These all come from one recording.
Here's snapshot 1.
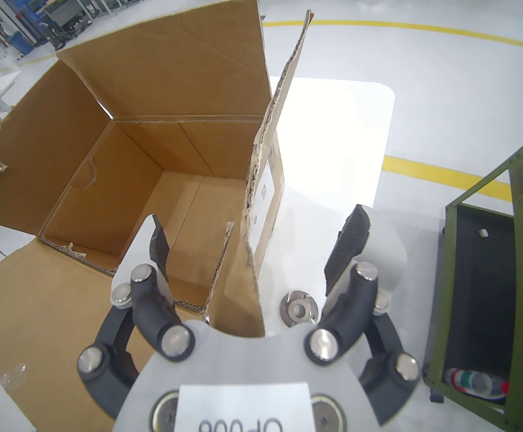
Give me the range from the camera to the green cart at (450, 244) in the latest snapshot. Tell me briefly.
70.9 cm from the camera.

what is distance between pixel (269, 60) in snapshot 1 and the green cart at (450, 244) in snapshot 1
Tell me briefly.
It comes to 181.5 cm.

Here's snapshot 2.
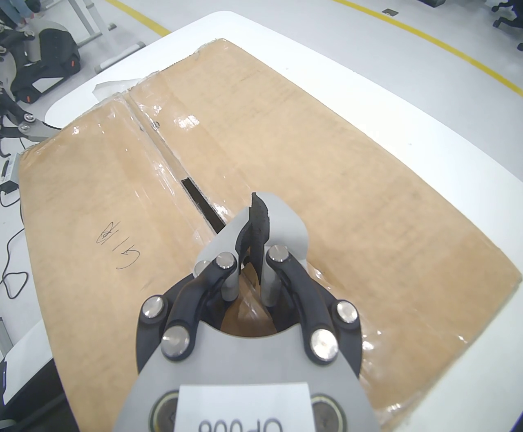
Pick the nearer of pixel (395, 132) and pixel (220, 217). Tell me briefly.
Pixel (220, 217) is closest.

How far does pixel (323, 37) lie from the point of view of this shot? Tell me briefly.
Maybe 144.9 cm.

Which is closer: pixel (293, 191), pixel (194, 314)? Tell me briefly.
I'd say pixel (194, 314).

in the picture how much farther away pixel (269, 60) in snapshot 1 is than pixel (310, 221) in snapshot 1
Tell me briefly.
The gap is 126.6 cm.

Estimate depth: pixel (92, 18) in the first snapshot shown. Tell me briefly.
Looks like 346.4 cm.

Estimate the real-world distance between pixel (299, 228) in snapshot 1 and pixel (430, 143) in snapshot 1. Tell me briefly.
It's about 120.0 cm.

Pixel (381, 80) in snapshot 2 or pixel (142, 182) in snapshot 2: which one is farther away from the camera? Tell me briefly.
I'd go with pixel (381, 80) in snapshot 2.

